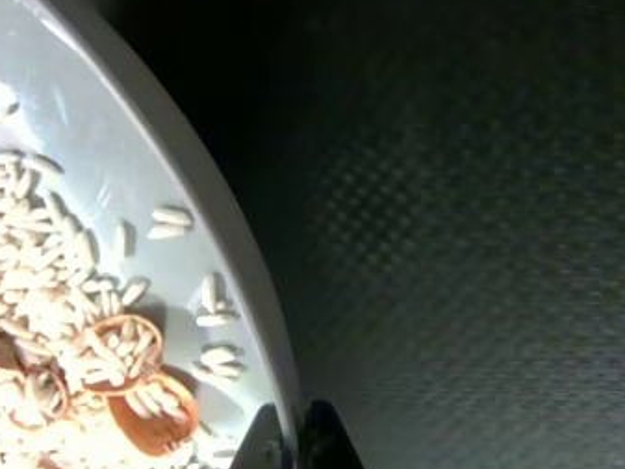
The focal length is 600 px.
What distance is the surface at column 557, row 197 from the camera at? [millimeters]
147
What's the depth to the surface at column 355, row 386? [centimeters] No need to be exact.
18
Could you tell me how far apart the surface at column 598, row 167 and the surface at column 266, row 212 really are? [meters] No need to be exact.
0.09
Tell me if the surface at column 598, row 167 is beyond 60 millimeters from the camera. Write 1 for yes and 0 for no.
1
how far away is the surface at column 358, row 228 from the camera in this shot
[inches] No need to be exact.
7
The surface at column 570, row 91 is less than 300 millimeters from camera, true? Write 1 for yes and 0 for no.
1
